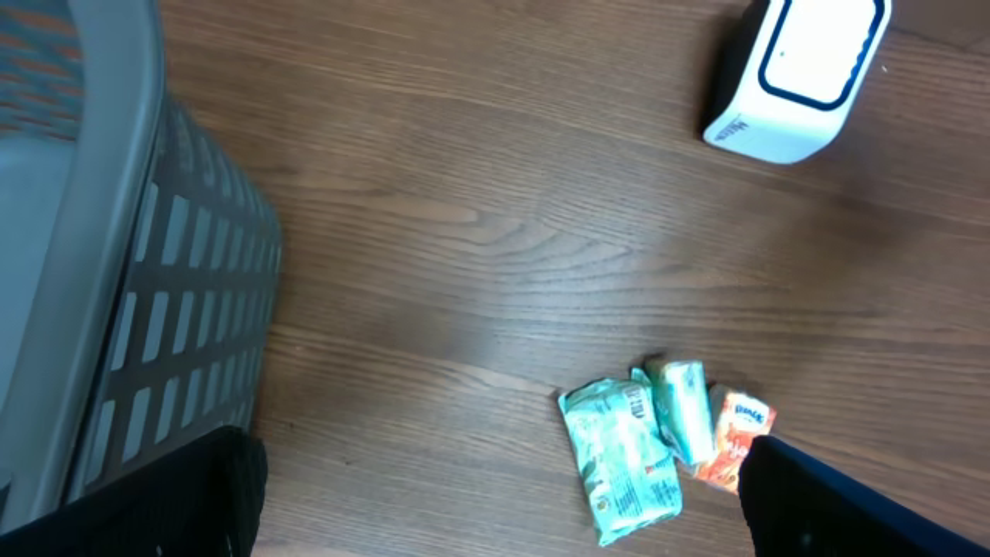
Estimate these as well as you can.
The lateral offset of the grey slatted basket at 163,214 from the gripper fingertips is 5 inches left.
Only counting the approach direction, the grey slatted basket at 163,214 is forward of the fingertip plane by 4 inches.
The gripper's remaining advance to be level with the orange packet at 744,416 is 9 inches.
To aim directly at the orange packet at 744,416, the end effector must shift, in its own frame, down.
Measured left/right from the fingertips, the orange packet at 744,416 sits 8 inches right.
